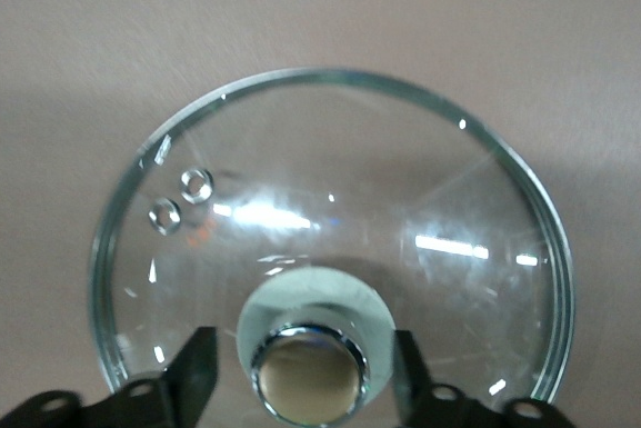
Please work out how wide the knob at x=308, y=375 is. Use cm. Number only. 3.6
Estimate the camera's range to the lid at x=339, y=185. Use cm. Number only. 21.2
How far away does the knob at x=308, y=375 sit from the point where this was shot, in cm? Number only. 14.9
